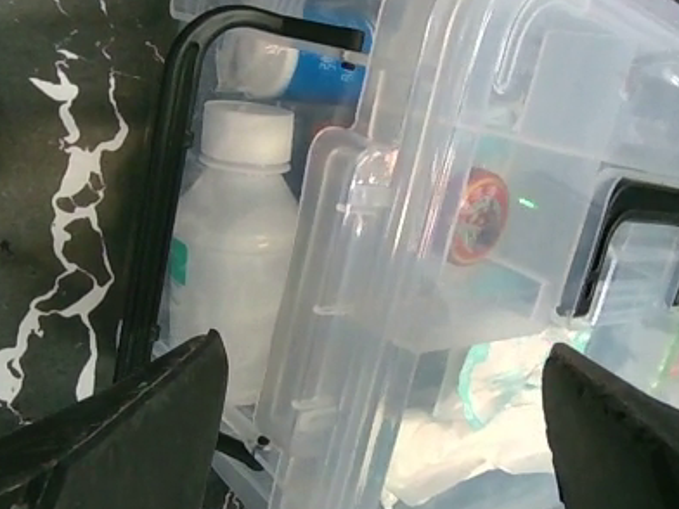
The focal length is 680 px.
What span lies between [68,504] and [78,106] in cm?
16.3

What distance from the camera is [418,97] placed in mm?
130

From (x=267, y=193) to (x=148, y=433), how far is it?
12.6 centimetres

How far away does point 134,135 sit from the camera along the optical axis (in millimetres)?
228

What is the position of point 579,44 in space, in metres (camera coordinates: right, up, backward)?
(0.053, 0.046, -0.146)

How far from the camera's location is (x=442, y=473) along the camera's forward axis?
0.193 metres

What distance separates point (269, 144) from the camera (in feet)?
0.703

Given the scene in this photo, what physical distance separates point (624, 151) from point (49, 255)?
17.7cm

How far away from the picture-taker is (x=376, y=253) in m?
0.142

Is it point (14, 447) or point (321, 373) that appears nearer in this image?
point (14, 447)

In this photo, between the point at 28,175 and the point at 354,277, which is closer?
the point at 354,277

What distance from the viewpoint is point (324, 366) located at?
0.146 m

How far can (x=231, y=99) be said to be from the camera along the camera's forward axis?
0.738ft

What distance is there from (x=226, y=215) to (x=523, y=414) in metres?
0.114

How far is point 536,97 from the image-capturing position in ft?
0.474

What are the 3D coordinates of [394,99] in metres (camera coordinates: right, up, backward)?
(0.011, 0.030, -0.132)

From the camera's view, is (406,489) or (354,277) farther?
(406,489)
